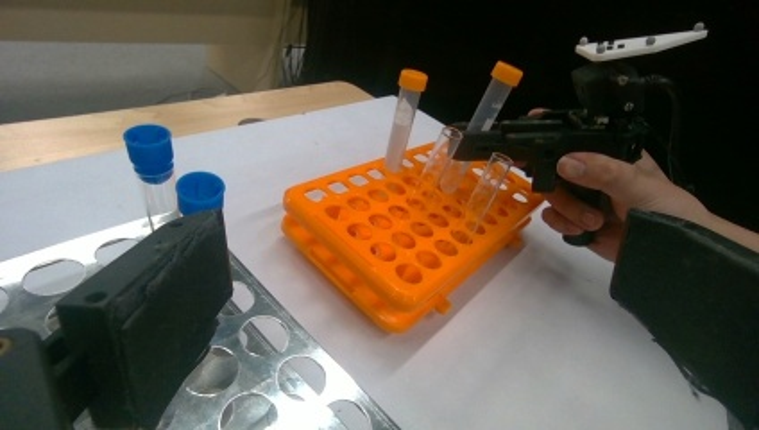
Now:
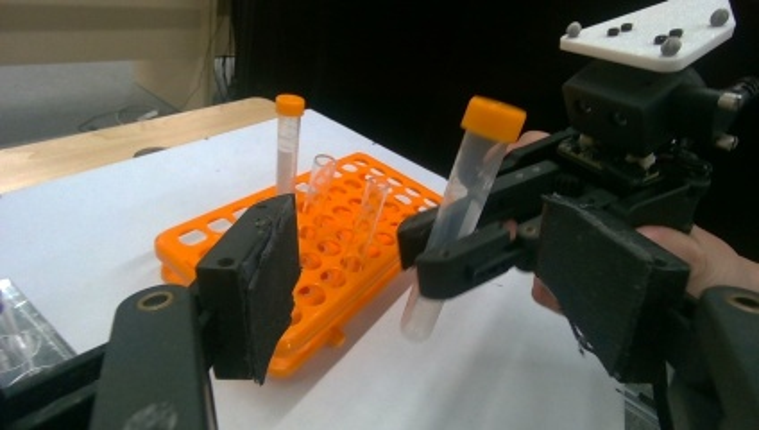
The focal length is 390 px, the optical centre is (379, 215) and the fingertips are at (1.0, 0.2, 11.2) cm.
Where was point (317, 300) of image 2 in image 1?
[434, 265]
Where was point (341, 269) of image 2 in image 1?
[452, 240]
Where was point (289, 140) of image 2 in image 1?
[406, 114]
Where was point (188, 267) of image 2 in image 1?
[318, 221]
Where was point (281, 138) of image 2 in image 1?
[399, 111]
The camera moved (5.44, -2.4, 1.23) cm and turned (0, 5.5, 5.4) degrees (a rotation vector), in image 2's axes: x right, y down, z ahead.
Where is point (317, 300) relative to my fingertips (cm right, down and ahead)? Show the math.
Same point in image 1: (434, 265)
Lens distortion: small
With the camera's turn undone = (434, 265) rotated by (0, -5.5, -5.4) degrees = (401, 261)
Disparity in x = 401 - 317 = 84 px
Pixels from centre = 401 - 379 = 22 px
Depth = (focal length * move right - pixels from centre * move ahead) / disparity = (390 * 5.44 - 22 * 1.23) / 84 = (2121.6 - 27.06) / 84 = 2094.54 / 84 = 24.9 cm
Right of the camera = (x - centre x) * depth / focal length = (317 - 379) * 24.9 / 390 = -4.0 cm
Down from the camera = (y - centre y) * depth / focal length = (300 - 215) * 24.9 / 390 = 5.4 cm
From the fingertips = (right, down, depth) - fingertips = (-4.0, 5.4, 24.9) - (1.0, 0.2, 11.2) = (-5.0, 5.2, 13.7) cm
If I closed now, would that point be between the fingertips? no
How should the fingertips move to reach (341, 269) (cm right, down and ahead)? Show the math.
Same point in image 1: (452, 240)
Lens distortion: small
With the camera's turn undone = (452, 240) rotated by (0, -5.5, -5.4) degrees = (416, 235)
Disparity in x = 416 - 341 = 75 px
Pixels from centre = 416 - 379 = 37 px
Depth = (focal length * move right - pixels from centre * move ahead) / disparity = (390 * 5.44 - 37 * 1.23) / 75 = (2121.6 - 45.51) / 75 = 2076.09 / 75 = 27.7 cm
Right of the camera = (x - centre x) * depth / focal length = (341 - 379) * 27.7 / 390 = -2.7 cm
Down from the camera = (y - centre y) * depth / focal length = (269 - 215) * 27.7 / 390 = 3.8 cm
From the fingertips = (right, down, depth) - fingertips = (-2.7, 3.8, 27.7) - (1.0, 0.2, 11.2) = (-3.7, 3.6, 16.5) cm
If I closed now, would that point be between the fingertips? no
